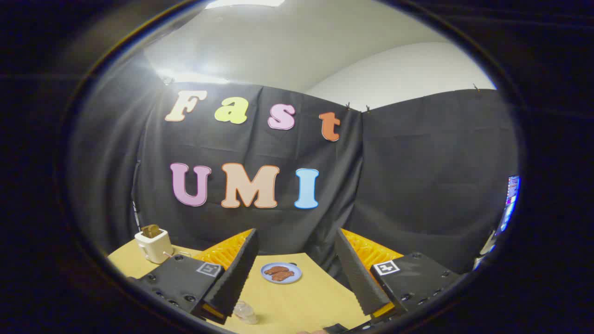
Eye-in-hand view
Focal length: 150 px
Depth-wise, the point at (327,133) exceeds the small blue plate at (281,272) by 46.9 cm.
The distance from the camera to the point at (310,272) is 60.0 cm.
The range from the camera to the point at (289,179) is 94.1 cm.
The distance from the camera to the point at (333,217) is 96.8 cm.
